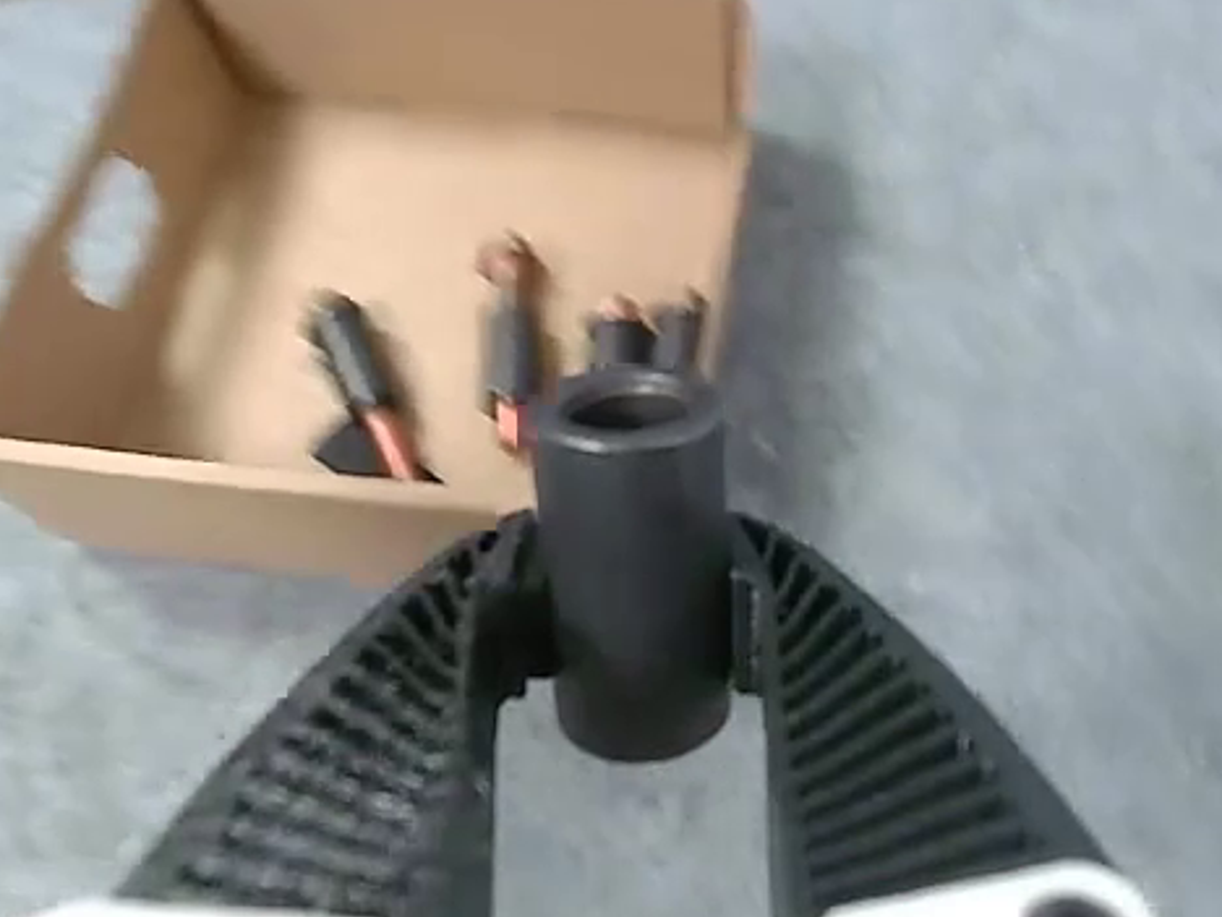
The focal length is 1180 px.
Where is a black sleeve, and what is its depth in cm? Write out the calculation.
Position in the image: (630, 536)
Edge pixels: (623, 364), (651, 757)
Span in the image = sqrt((651 - 623)**2 + (757 - 364)**2) = 394 px
True span ~ 4.4 cm
Depth = focal length * true span / span in the image = 1180 * 4.4 / 394 = 13.2 cm
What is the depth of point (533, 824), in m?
0.303
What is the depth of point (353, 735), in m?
0.099
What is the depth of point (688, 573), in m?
0.123
